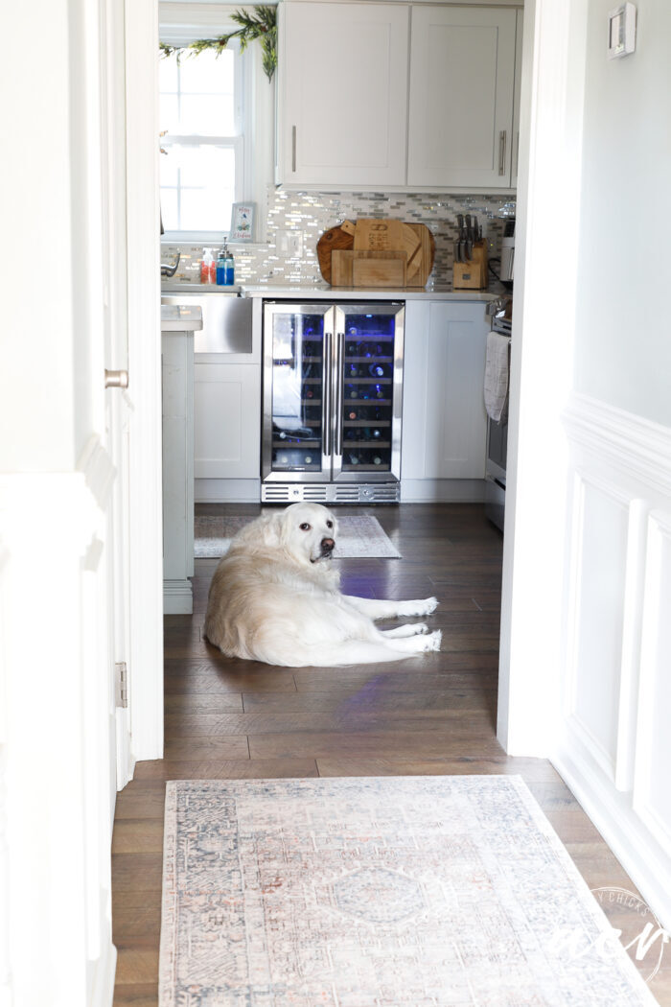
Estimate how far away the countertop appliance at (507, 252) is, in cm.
603.1
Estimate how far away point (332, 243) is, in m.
6.297
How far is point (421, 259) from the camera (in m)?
6.250
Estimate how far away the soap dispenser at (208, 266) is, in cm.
625.8
